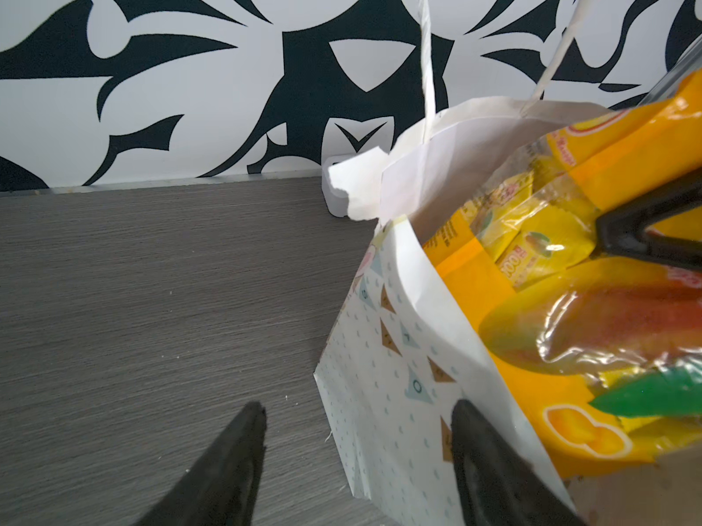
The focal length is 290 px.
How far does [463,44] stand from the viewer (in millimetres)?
397

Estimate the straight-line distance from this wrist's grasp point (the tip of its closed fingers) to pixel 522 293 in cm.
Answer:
9.2

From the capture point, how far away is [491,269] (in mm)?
139

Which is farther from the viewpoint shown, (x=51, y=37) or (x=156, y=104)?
(x=156, y=104)

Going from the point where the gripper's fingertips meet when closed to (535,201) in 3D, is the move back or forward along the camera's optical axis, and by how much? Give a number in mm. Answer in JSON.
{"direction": "forward", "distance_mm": 32}

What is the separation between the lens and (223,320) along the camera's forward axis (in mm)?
340

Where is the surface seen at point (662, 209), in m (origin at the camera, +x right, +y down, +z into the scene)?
(0.113, -0.018, 0.105)

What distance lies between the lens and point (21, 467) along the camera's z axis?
0.258m

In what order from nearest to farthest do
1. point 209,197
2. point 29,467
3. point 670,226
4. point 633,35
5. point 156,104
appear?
point 670,226, point 29,467, point 156,104, point 209,197, point 633,35

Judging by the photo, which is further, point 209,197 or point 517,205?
point 209,197

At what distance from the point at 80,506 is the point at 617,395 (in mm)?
378

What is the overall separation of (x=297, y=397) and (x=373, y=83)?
392mm

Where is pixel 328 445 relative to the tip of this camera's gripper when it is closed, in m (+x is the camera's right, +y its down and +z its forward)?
(-0.022, 0.120, 0.202)

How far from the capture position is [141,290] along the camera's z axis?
342mm

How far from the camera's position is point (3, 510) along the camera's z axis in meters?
0.245

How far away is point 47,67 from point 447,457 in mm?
481

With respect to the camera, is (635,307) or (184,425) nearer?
(635,307)

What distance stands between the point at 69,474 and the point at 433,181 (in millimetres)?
369

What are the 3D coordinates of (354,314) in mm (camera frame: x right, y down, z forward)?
(2, 26, 162)

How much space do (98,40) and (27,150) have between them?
17.7 centimetres

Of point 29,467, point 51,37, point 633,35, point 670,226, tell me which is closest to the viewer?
point 670,226

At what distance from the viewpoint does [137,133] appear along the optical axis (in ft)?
1.252

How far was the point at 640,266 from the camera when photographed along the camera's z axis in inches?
4.39

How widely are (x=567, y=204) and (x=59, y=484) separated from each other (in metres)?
0.411

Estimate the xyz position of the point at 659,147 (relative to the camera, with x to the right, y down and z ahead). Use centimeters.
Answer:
(11.1, -3.9, 10.3)

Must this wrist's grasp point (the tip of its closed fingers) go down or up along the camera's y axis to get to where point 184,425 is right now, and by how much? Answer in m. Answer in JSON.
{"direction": "down", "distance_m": 0.097}

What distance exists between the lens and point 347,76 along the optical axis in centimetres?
39.2
